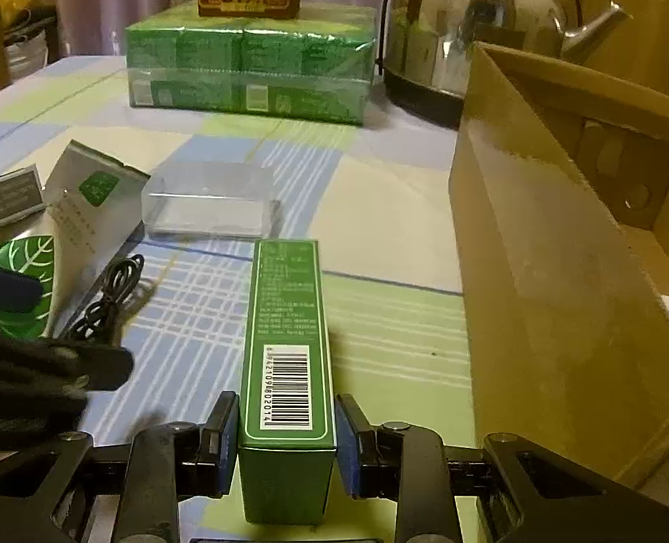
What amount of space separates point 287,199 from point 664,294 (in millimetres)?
303

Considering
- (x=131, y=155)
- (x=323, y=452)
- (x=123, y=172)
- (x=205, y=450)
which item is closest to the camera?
(x=205, y=450)

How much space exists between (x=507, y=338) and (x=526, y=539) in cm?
14.2

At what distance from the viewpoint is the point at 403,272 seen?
1.008 ft

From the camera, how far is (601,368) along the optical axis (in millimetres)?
109

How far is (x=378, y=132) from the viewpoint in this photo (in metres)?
0.49

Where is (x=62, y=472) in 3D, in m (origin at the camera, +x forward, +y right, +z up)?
(0.067, -0.044, -0.033)

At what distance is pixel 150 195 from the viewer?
0.33 m

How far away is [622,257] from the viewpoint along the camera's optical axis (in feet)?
0.34

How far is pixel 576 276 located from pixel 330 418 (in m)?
0.08

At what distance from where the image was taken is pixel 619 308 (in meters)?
0.10

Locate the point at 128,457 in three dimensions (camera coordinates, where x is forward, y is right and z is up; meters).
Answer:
(0.080, -0.037, -0.034)

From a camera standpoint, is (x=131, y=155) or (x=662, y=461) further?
(x=131, y=155)

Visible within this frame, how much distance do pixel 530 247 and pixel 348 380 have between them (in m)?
0.11

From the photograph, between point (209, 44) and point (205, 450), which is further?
point (209, 44)

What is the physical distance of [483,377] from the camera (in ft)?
0.72

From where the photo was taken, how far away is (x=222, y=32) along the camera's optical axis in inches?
17.37

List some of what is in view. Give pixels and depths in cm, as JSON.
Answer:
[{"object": "long green box", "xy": [287, 345], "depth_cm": 15.3}, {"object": "open cardboard box", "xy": [582, 260], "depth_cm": 12.9}]
